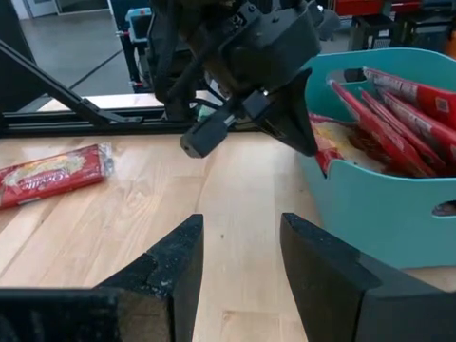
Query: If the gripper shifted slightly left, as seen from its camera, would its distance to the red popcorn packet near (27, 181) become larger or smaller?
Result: smaller
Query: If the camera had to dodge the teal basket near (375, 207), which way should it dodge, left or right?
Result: left
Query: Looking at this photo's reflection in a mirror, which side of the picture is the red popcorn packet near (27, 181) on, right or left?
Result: right
